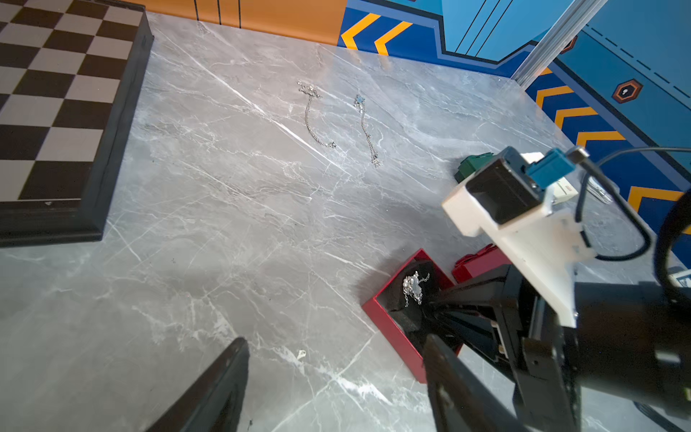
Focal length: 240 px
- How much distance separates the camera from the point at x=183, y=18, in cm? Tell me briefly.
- The camera is separated from the point at x=183, y=18 by 40.6 cm.
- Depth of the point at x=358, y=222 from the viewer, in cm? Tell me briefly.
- The point at x=358, y=222 is at a depth of 29.1 cm.
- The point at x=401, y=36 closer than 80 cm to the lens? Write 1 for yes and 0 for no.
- 1
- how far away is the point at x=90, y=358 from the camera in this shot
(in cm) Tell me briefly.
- The point at x=90, y=358 sits 16.9 cm from the camera.
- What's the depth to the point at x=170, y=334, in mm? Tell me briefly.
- In camera coordinates, the point at x=170, y=334 has a depth of 188 mm.
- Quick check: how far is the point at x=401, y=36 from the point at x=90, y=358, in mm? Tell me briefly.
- A string stretched from the point at x=401, y=36 to the point at x=90, y=358 would measure 702 mm.
